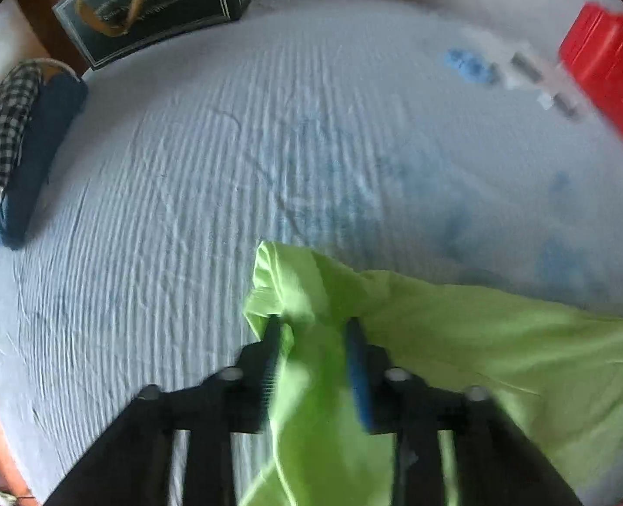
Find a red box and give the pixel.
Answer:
(611, 75)

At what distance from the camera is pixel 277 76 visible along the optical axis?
8.83 inches

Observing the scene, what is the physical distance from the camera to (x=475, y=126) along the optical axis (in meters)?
0.206

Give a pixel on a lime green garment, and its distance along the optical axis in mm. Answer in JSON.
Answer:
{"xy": [463, 353], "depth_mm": 135}

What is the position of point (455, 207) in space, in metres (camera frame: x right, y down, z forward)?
(0.110, -0.035, 0.181)

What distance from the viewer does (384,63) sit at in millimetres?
231

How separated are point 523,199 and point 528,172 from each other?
0.041m

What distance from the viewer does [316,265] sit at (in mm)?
125

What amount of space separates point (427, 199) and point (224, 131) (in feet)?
0.574

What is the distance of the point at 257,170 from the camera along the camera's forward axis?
0.629 feet

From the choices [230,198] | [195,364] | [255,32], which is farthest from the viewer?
[255,32]

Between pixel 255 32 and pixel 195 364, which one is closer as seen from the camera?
pixel 195 364

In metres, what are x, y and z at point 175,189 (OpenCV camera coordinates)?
(-0.109, -0.051, 0.190)

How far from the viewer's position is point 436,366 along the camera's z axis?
135 millimetres

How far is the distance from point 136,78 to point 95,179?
0.174 metres

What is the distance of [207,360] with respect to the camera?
15.4cm

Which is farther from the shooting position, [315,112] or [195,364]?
[315,112]

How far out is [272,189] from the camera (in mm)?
186

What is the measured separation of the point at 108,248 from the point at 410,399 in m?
0.234

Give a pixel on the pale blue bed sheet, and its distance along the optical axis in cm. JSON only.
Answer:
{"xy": [224, 157], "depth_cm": 19.6}

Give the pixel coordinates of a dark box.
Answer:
(151, 9)
